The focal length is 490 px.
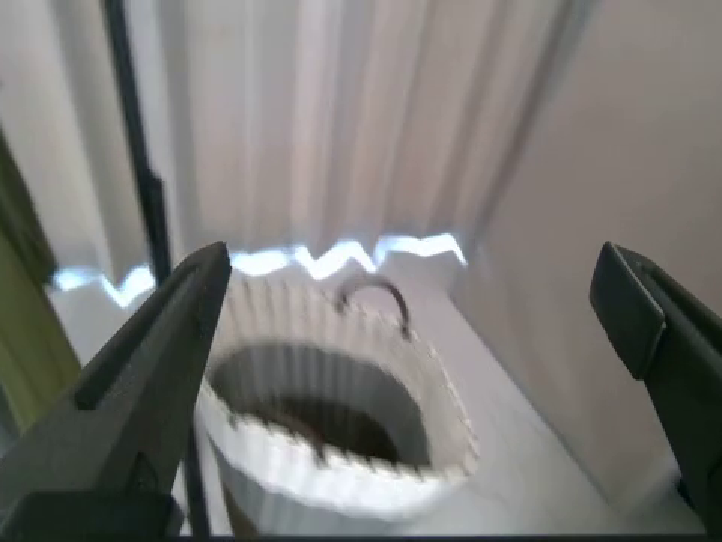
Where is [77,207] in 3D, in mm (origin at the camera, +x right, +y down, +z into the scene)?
(-773, -175, 1334)

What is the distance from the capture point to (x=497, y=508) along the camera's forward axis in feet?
3.772

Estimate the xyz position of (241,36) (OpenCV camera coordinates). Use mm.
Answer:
(-290, -570, 1178)

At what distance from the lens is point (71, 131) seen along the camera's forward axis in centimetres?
115.7

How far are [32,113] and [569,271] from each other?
1.377 metres

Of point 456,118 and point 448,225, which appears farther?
point 448,225

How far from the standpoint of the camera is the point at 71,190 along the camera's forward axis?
1295 millimetres

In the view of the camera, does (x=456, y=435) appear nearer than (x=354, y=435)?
Yes

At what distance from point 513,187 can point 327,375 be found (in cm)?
81.2

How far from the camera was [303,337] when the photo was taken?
1.014 metres

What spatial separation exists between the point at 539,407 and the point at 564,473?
0.642 feet

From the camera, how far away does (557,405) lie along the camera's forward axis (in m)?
1.340

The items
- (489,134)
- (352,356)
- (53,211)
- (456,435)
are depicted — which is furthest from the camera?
(489,134)

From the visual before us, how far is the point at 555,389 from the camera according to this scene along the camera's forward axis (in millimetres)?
1342

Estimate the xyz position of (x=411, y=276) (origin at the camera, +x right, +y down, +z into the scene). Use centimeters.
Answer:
(18.7, 1.8, 177.8)

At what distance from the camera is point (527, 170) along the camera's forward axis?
1.388 m

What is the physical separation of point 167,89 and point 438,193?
0.968m

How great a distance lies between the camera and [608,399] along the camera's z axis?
3.903 ft

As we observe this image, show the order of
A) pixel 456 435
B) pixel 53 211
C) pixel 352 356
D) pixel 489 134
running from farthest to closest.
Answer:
pixel 489 134 → pixel 53 211 → pixel 352 356 → pixel 456 435

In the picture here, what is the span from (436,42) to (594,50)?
417 millimetres

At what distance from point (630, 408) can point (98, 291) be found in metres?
1.462

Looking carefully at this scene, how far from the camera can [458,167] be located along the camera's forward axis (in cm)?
169.7

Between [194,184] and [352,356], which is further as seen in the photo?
[194,184]
